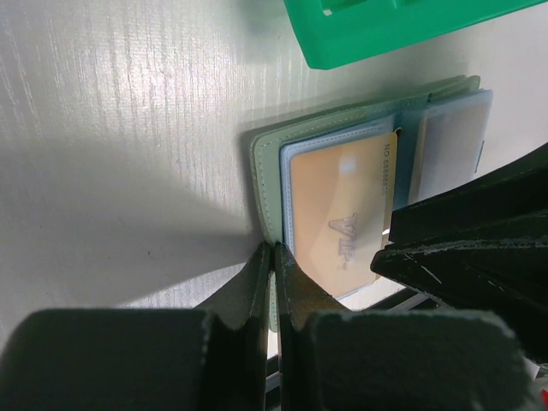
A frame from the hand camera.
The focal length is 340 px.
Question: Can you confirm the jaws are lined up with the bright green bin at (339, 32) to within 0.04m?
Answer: No

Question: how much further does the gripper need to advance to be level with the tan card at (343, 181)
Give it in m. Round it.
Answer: 0.02m

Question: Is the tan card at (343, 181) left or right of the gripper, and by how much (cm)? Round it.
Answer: 3cm right

